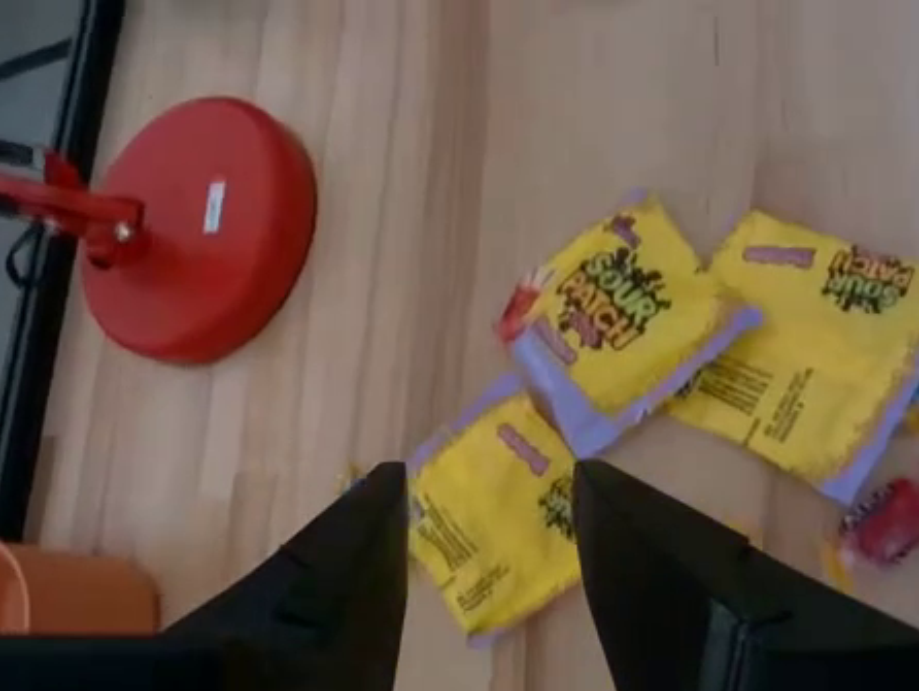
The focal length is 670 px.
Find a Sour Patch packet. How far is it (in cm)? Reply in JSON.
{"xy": [615, 320], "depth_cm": 24.2}
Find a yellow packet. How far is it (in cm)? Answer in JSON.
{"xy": [491, 539], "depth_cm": 25.0}
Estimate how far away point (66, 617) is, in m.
0.276
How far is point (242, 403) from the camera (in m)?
0.334
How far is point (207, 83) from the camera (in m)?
0.398
